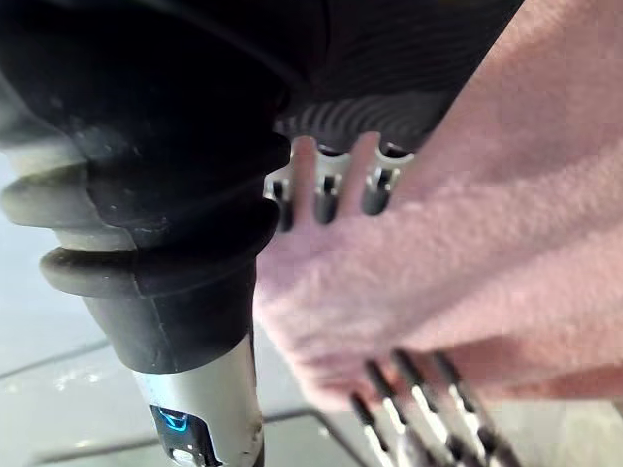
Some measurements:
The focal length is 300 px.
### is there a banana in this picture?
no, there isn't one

### How far does point x=367, y=54 lie from the point of view of this shot?
6.4 centimeters.

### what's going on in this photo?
it's a close view from a robot's wrist, with a ribbed black sleeve at the left, metal fingers with dark tips, and a soft pink cloth behind them.

### Depth ordering question: the towel located at x=490, y=246 in front of point x=505, y=94 relative to the camera?
No.

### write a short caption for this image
robot fingers near a soft pink cloth.

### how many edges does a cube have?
a cube has twelve edges.

